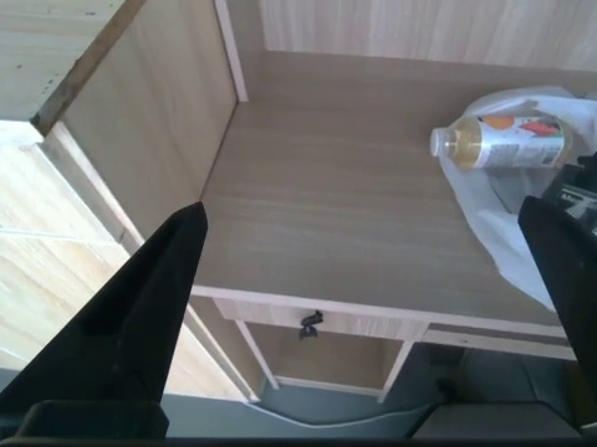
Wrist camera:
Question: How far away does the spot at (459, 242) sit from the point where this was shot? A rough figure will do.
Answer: I'd say 0.51m.

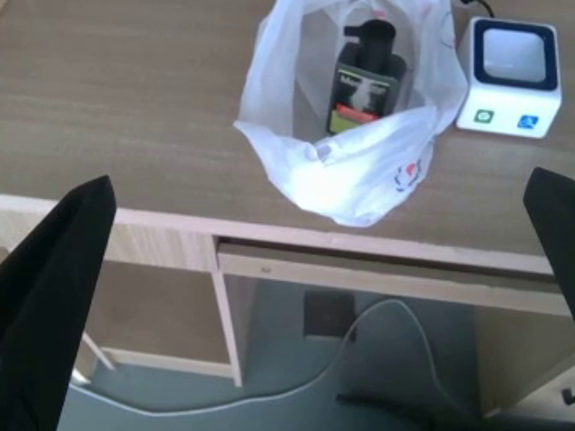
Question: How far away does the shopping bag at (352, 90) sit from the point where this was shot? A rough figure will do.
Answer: I'd say 0.52m.

